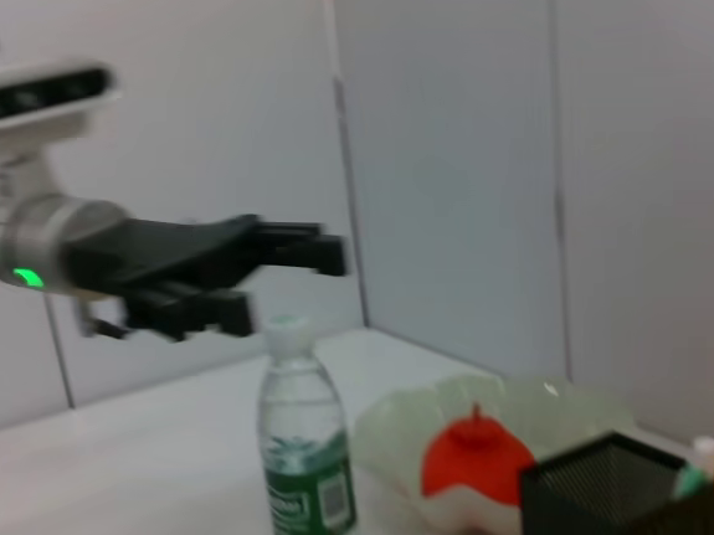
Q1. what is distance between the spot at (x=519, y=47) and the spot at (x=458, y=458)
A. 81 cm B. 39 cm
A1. B.

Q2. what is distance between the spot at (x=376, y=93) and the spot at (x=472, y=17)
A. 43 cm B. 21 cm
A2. B.

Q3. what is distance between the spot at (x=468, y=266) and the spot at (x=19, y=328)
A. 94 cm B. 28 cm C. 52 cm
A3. C.

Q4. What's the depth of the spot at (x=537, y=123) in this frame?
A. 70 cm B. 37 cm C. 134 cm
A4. A.

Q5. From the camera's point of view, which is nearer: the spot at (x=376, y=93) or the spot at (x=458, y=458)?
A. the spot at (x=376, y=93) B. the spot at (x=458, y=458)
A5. B.

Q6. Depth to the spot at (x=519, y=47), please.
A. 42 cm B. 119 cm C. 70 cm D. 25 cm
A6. C.

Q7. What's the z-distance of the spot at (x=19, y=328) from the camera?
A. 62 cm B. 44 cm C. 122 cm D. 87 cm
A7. D.

